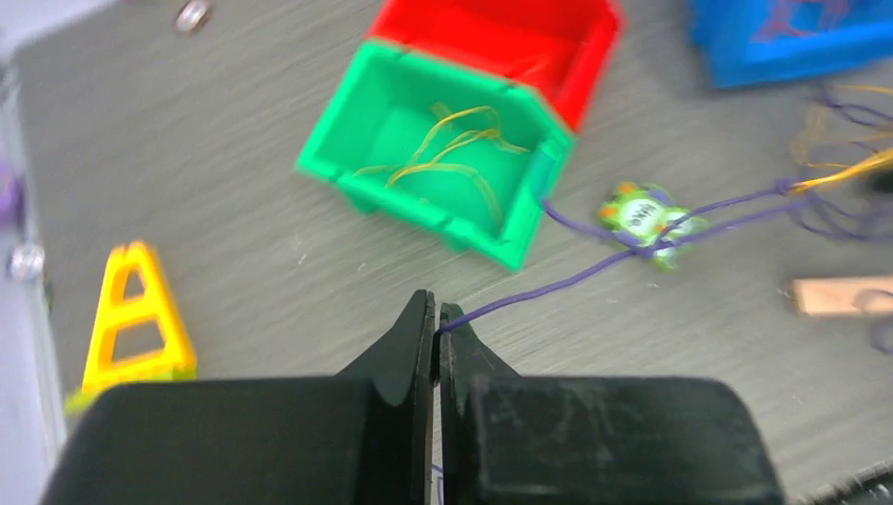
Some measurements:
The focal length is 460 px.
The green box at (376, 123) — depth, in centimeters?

41.0

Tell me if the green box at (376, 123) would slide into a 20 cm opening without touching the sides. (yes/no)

Yes.

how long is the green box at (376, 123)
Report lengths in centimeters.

18.3

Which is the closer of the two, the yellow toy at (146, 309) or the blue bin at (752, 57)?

blue bin

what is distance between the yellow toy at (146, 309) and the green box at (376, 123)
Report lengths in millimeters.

261

